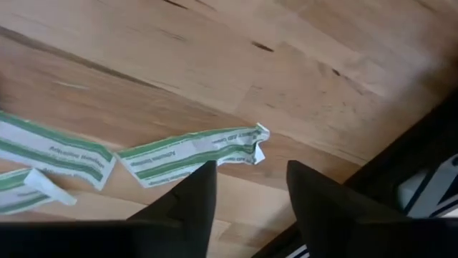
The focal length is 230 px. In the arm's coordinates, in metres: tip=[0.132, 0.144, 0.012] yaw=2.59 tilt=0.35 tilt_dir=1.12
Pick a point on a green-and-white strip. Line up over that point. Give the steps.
Green-and-white strip: pixel (161, 161)
Spot straight below the gripper: (250, 128)
Offset right in the picture ≈ -0.055 m
Offset up in the picture ≈ -0.022 m
Picture right, in the arm's axes = (cos(yaw), sin(yaw)) = (cos(2.59), sin(2.59)) = (-0.852, 0.524)
Picture up, in the arm's axes = (-sin(yaw), cos(yaw)) = (-0.524, -0.852)
Move = offset right × picture right + offset up × picture up = -0.055 × (-0.852, 0.524) + (-0.022) × (-0.524, -0.852) = (0.058, -0.010) m
New position = tip + move = (0.132, 0.144) + (0.058, -0.010) = (0.190, 0.134) m
Distance to move = √(0.058² + (-0.010)²) = 0.059 m
Already lined up (within 0.02 m)? 0.059 ≥ 0.02, so no
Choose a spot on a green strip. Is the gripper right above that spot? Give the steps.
Green strip: pixel (8, 118)
Spot straight below the gripper: (250, 128)
Offset right in the picture ≈ -0.122 m
Offset up in the picture ≈ 0.015 m
Picture right, in the arm's axes = (cos(yaw), sin(yaw)) = (cos(2.59), sin(2.59)) = (-0.852, 0.524)
Picture up, in the arm's axes = (-sin(yaw), cos(yaw)) = (-0.524, -0.852)
Move = offset right × picture right + offset up × picture up = -0.122 × (-0.852, 0.524) + 0.015 × (-0.524, -0.852) = (0.096, -0.077) m
New position = tip + move = (0.132, 0.144) + (0.096, -0.077) = (0.228, 0.067) m
Distance to move = √(0.096² + (-0.077)²) = 0.123 m
Lined up (within 0.02 m)? 0.123 ≥ 0.02, so no
